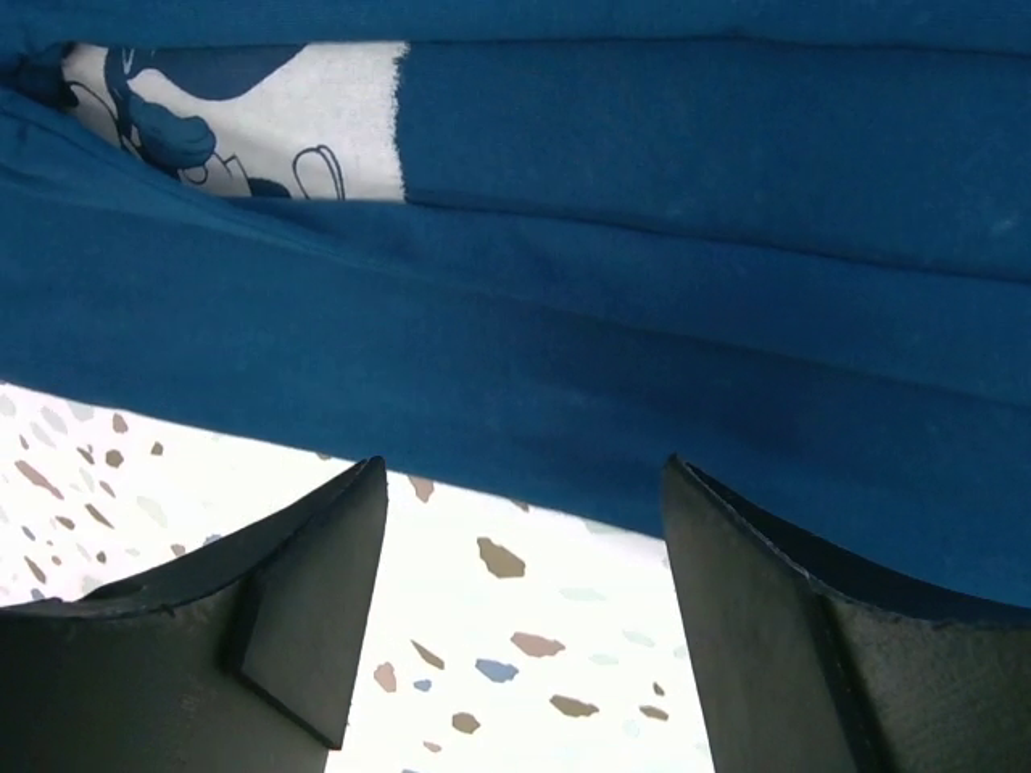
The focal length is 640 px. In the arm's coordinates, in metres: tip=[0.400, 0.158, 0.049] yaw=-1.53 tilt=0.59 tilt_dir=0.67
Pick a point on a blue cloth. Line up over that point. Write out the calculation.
Blue cloth: at (743, 256)
Where the gripper would land: (570, 411)
Offset right in the picture ≈ 0.041 m
Offset up in the picture ≈ 0.047 m
Picture right, in the arm's axes = (cos(yaw), sin(yaw)) = (cos(-1.53), sin(-1.53)) = (0.041, -0.999)
Picture up, in the arm's axes = (-sin(yaw), cos(yaw)) = (0.999, 0.041)
Move = offset right · picture right + offset up · picture up = 0.041 · (0.041, -0.999) + 0.047 · (0.999, 0.041) = (0.049, -0.039) m
New position = tip + move = (0.400, 0.158) + (0.049, -0.039) = (0.449, 0.119) m
Distance to move = √(0.049² + (-0.039)²) = 0.063 m
Lined up before moving (within 0.02 m)? 0.063 ≥ 0.02, so no
